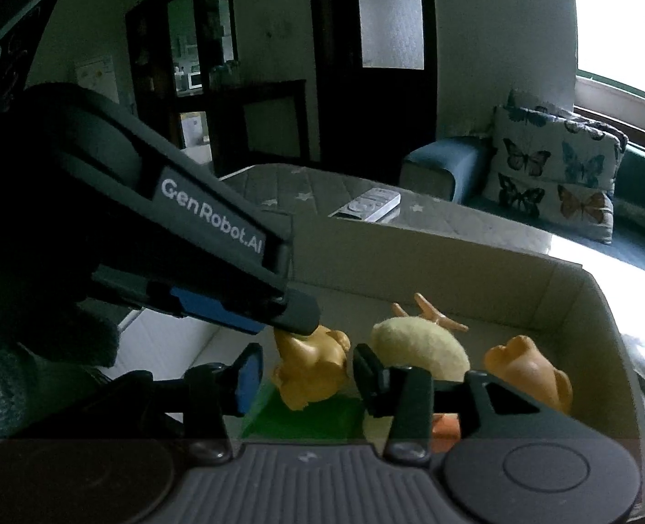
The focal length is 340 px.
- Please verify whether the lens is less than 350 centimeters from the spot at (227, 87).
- Yep.
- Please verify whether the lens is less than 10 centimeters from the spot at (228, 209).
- Yep.
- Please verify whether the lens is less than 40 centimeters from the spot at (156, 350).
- Yep.
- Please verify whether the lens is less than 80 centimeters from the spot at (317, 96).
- Nope.
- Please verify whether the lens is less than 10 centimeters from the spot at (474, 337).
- Nope.
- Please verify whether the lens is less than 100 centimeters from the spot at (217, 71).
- Nope.
